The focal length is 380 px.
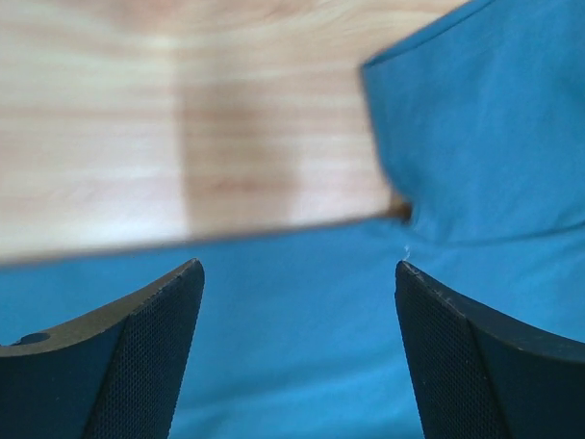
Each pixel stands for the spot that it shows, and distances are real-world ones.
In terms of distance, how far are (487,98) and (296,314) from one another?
0.179m

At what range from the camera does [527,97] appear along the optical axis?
0.229 m

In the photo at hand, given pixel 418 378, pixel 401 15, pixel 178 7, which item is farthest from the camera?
pixel 401 15

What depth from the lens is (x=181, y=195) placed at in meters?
0.208

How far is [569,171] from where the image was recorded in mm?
251

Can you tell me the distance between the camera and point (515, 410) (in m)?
0.064

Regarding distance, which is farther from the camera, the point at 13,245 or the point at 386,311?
the point at 386,311

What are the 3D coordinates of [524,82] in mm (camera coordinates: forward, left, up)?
(226, -143, 85)

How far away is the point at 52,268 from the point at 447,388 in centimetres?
20.5

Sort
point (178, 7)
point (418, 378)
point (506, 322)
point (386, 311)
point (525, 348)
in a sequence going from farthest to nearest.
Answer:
point (386, 311) > point (178, 7) > point (418, 378) > point (506, 322) > point (525, 348)

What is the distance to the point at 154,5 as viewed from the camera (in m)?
0.180

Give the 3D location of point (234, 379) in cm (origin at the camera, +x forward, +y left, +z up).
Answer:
(24.8, 3.9, -10.6)

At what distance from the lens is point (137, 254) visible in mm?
213

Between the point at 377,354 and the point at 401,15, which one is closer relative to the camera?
the point at 401,15

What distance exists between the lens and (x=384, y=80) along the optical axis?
210 mm

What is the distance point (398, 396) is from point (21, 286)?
0.258 meters

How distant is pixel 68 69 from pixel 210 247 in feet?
0.373

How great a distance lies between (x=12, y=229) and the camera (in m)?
0.197

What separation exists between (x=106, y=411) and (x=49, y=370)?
0.075 ft

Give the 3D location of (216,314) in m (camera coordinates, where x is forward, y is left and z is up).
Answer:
(0.233, 0.047, -0.059)

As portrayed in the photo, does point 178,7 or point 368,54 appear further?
point 368,54

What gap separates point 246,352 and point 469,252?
164mm

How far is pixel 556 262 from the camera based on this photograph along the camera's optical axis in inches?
10.69
